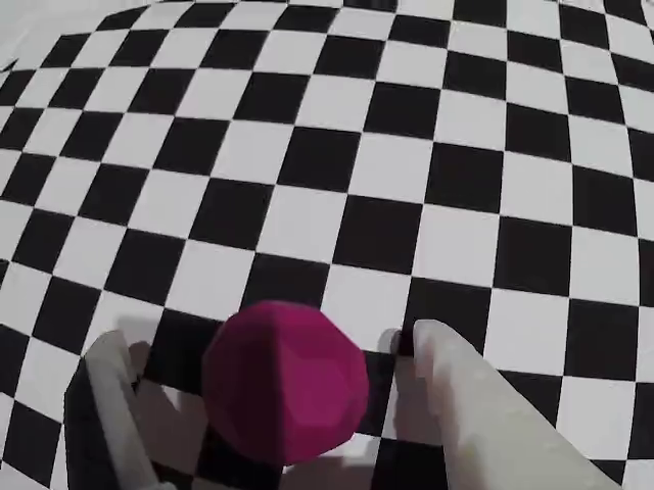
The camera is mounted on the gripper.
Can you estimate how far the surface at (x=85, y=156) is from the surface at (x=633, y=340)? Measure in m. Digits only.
0.170
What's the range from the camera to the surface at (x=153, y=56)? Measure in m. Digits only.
0.178
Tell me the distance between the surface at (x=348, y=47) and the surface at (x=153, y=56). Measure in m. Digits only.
0.071
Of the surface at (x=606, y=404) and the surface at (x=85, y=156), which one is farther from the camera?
surface at (x=85, y=156)
